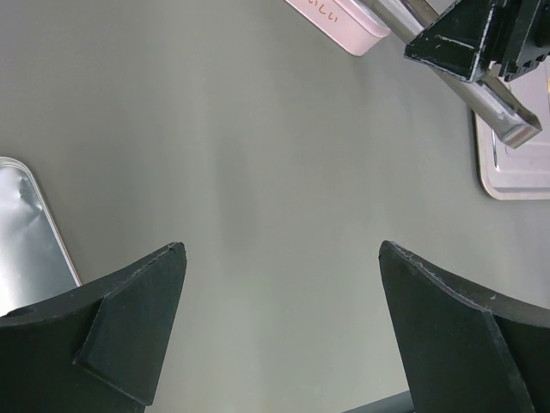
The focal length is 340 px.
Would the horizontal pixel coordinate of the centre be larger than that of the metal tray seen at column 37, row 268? Yes.
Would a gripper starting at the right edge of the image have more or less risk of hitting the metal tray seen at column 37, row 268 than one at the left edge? Less.
